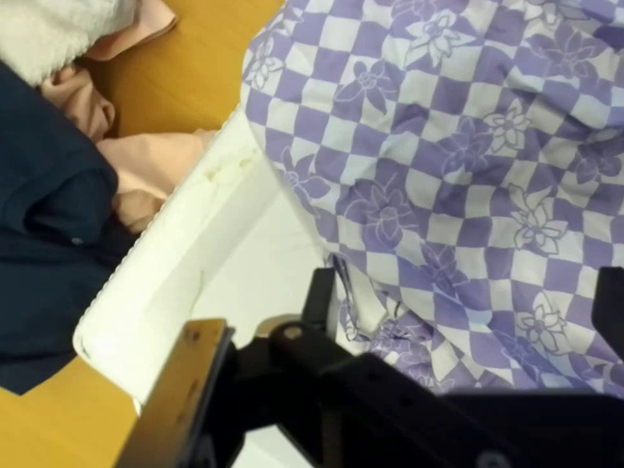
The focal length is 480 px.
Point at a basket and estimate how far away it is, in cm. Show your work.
Location: (247, 260)
Opposite edges: (129, 395), (284, 188)
Size in pixels = √((284 − 129)² + (395 − 188)²) = 259 px
Physical size ≈ 14.1 cm
Depth = focal length × physical size / size in pixels = 480 × 14.1 / 259 = 26.1 cm
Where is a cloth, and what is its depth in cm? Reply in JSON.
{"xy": [487, 162], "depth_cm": 22.1}
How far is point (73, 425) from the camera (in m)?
0.44
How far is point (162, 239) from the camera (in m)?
0.25
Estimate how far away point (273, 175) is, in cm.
24.7
